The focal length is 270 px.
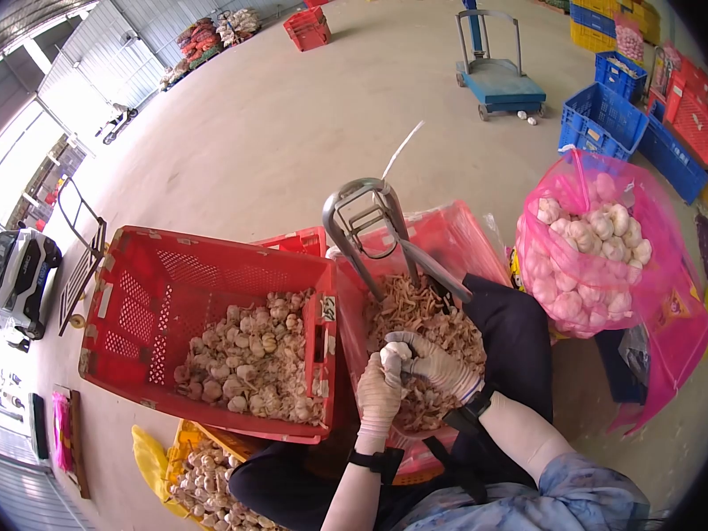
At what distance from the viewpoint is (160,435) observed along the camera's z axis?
1069mm

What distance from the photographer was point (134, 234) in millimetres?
578

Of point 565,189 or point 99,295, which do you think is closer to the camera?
point 565,189

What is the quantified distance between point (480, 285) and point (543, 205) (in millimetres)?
341

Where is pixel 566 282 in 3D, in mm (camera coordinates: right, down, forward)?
(352, 30, 351)

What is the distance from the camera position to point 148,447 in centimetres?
92.9

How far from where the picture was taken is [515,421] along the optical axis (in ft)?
1.109

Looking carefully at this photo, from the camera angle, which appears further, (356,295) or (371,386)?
(356,295)

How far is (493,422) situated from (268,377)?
1.914 feet

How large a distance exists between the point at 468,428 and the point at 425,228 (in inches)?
21.24

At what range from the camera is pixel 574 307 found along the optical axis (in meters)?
0.325

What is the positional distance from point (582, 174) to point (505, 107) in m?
1.308

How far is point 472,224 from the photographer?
0.695 meters

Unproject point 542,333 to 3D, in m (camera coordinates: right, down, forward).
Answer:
(0.342, 0.124, 0.399)

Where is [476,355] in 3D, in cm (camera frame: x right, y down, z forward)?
(36.8, 27.0, 72.9)

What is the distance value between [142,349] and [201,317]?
0.255 m

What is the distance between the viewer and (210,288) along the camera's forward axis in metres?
0.845

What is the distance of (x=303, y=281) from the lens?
780 mm

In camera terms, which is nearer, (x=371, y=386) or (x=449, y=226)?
(x=371, y=386)

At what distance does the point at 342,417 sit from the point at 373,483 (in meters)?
0.573

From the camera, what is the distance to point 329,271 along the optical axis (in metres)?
0.691
